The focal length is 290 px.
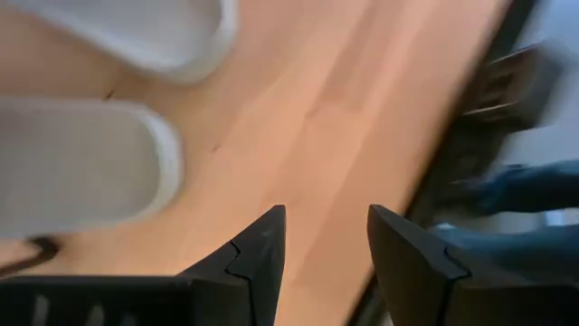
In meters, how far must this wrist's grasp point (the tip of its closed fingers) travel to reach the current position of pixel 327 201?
0.11

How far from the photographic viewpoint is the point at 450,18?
0.765ft

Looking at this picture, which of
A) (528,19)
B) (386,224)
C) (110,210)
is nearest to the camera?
(386,224)

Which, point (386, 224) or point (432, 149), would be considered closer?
point (386, 224)

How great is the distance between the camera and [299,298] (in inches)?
8.53

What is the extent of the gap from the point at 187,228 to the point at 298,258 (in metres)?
0.09

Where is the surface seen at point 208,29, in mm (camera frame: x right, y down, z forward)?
(-63, -102, 218)

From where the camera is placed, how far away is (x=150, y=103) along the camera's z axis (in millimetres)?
214

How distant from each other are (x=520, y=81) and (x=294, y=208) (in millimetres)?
165

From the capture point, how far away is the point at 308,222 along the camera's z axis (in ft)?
0.72

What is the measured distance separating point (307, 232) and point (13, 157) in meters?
0.22

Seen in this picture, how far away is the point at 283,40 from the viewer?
22.2 centimetres

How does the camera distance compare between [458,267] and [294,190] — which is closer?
[458,267]

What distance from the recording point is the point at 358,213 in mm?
222

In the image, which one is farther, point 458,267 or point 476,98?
point 476,98

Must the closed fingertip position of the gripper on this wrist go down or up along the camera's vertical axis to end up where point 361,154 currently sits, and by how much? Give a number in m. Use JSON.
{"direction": "up", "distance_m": 0.028}

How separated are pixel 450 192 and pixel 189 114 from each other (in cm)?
20.1

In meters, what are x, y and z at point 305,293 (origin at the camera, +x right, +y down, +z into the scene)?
(0.010, 0.095, 0.217)

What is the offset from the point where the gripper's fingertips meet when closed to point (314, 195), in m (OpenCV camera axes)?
(0.006, 0.003, 0.110)

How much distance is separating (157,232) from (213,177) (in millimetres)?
57

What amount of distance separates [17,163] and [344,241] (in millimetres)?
244

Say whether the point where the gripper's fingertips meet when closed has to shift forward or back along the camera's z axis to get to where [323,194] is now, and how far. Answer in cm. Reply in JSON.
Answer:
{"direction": "forward", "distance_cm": 11.1}

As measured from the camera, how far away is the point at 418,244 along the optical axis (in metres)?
0.07

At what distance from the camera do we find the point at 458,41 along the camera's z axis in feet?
0.76

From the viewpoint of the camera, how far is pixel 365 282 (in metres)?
0.22

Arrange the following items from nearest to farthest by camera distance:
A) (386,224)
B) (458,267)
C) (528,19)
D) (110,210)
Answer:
(458,267) → (386,224) → (110,210) → (528,19)

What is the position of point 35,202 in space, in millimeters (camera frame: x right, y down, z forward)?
(-184, 26, 207)
